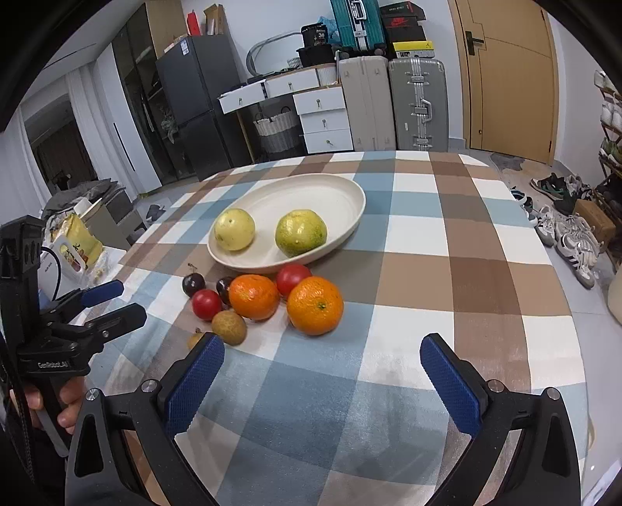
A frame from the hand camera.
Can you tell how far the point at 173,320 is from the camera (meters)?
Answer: Along the camera's viewing axis, the point at 173,320 is 0.237 m out.
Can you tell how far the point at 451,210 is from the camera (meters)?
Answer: Along the camera's viewing axis, the point at 451,210 is 0.277 m out.
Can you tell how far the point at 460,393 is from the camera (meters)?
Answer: Along the camera's viewing axis, the point at 460,393 is 0.067 m out.
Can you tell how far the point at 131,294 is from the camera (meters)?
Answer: Along the camera's viewing axis, the point at 131,294 is 0.295 m out.
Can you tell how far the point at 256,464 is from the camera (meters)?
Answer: Along the camera's viewing axis, the point at 256,464 is 0.121 m out.
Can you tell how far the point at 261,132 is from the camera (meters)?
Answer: Along the camera's viewing axis, the point at 261,132 is 1.765 m out.
